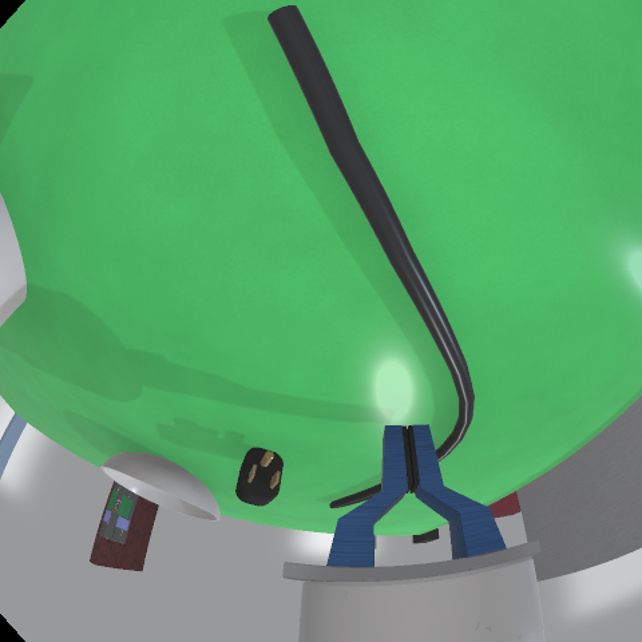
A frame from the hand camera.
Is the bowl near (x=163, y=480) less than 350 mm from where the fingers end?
yep
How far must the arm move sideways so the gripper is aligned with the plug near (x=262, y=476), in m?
For the plug near (x=262, y=476): 0.07 m left.
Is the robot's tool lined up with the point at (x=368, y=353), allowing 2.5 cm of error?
nope
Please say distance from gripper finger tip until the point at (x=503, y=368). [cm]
Around 5 cm to the point at (x=503, y=368).
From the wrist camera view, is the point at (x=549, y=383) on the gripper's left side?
nope
